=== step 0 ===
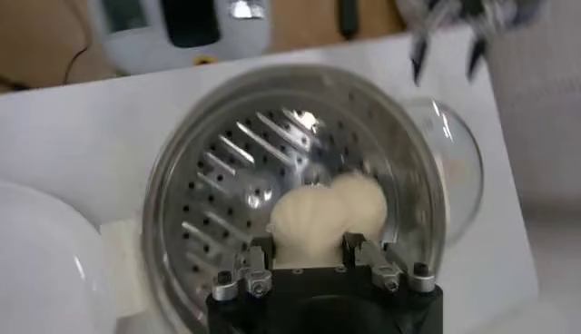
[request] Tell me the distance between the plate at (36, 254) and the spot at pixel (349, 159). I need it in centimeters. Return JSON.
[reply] {"value_cm": 42.3}
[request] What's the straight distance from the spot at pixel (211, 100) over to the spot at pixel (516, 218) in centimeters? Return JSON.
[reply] {"value_cm": 67.4}
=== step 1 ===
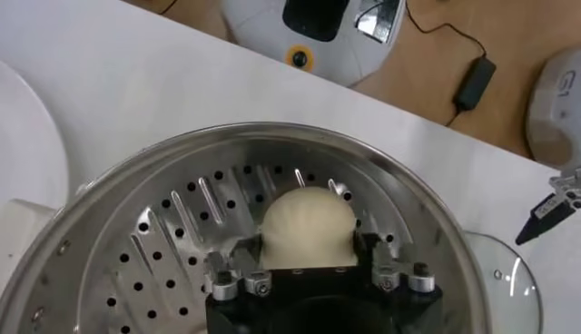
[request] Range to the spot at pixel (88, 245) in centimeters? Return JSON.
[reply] {"value_cm": 21.3}
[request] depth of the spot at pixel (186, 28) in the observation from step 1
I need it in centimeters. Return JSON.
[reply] {"value_cm": 35.4}
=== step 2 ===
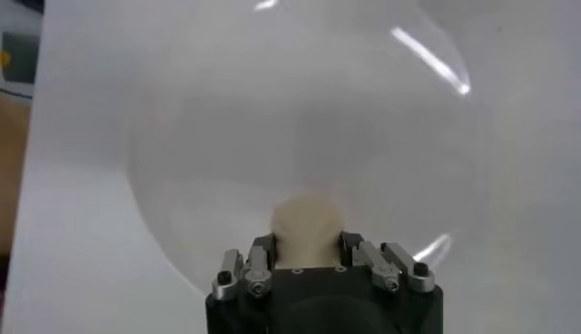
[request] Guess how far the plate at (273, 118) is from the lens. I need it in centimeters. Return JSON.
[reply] {"value_cm": 28.1}
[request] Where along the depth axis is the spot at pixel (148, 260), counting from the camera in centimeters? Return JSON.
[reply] {"value_cm": 27.0}
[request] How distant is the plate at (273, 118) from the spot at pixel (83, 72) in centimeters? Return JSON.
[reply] {"value_cm": 17.8}
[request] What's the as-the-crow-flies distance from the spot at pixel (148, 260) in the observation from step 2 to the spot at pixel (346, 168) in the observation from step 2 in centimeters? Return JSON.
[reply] {"value_cm": 20.1}
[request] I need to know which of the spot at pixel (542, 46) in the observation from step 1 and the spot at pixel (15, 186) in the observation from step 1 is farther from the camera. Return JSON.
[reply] {"value": "spot at pixel (542, 46) in the observation from step 1"}
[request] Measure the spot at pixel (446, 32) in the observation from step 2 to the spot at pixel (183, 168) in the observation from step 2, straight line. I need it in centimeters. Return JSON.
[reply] {"value_cm": 29.1}
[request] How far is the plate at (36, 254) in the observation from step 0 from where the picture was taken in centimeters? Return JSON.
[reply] {"value_cm": 38.6}
